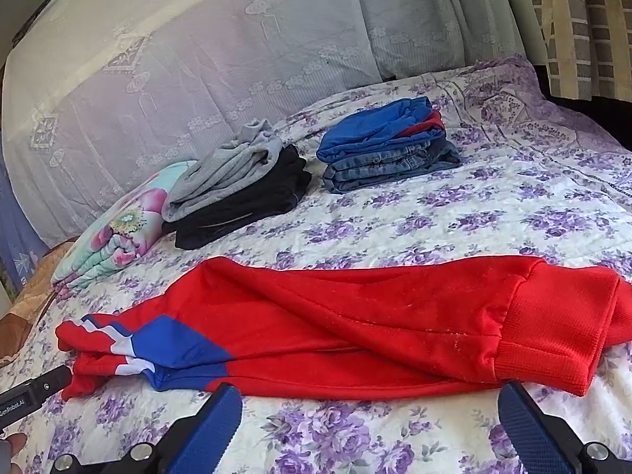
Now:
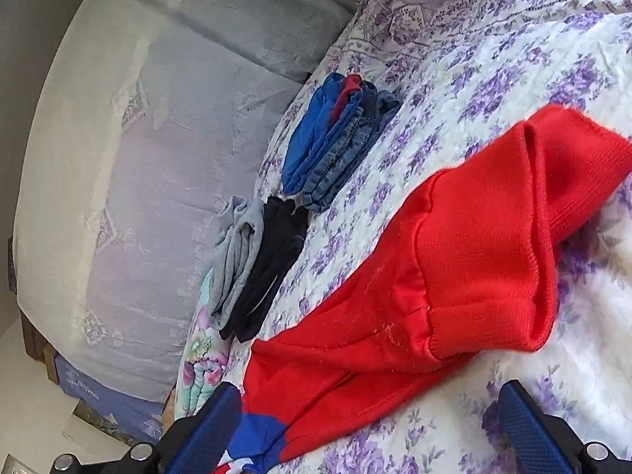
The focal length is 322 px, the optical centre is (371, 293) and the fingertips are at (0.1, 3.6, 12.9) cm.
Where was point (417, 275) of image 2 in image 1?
[502, 313]
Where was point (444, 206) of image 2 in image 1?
[544, 285]
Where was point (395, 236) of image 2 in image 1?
[476, 273]
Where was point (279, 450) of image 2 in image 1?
[206, 377]
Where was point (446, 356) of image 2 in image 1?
[502, 378]
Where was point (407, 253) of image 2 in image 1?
[505, 295]
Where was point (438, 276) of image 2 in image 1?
[526, 323]
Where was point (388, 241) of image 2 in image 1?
[461, 272]
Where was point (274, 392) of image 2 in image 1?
[222, 318]
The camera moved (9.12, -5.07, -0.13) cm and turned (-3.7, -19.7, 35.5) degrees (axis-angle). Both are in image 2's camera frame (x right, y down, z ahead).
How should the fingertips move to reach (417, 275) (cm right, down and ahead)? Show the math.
Same point in image 1: (502, 313)
Lens distortion: small
With the camera's turn undone = (502, 313) rotated by (3.7, 19.7, -35.5) degrees = (628, 157)
Parallax in x = 628 - 417 = 211 px
Pixels from centre = 628 - 371 = 257 px
Depth = (focal length * move right - pixels from centre * move ahead) / parallax = (322 * 9.12 - 257 * (-0.13)) / 211 = (2936.64 - (-33.41)) / 211 = 2970.05 / 211 = 14.1 cm
Right of the camera = (x - centre x) * depth / focal length = (417 - 371) * 14.1 / 322 = 2.0 cm
Down from the camera = (y - centre y) * depth / focal length = (275 - 293) * 14.1 / 322 = -0.8 cm
Offset = (right, down, depth) - fingertips = (2.0, -0.8, 14.1) - (0.1, 3.6, 12.9) = (1.9, -4.4, 1.2) cm
Between the fingers? no
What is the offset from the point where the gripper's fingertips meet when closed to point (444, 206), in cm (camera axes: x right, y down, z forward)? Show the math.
Same point in image 1: (544, 285)
Lens distortion: too large to triangulate
Estimated depth ~ 12.3 cm
Right of the camera ~ 2.9 cm
Down from the camera ~ -3.5 cm
Offset = (right, down, depth) - fingertips = (2.9, -3.5, 12.3) - (0.1, 3.6, 12.9) = (2.8, -7.1, -0.6) cm
Between the fingers? no
